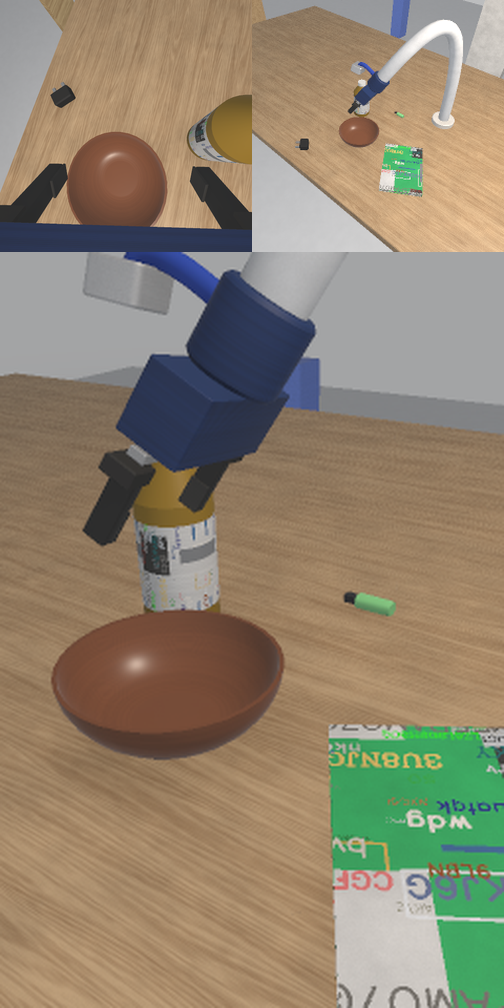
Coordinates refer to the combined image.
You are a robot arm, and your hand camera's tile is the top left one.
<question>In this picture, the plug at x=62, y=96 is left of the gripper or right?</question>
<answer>Left.</answer>
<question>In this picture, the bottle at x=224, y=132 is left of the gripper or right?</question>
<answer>Right.</answer>
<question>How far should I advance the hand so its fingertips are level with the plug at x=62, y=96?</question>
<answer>17.7 centimeters.</answer>
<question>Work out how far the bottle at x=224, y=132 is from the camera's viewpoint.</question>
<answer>11.9 centimeters.</answer>
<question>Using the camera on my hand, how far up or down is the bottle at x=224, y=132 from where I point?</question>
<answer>2.9 centimeters up.</answer>
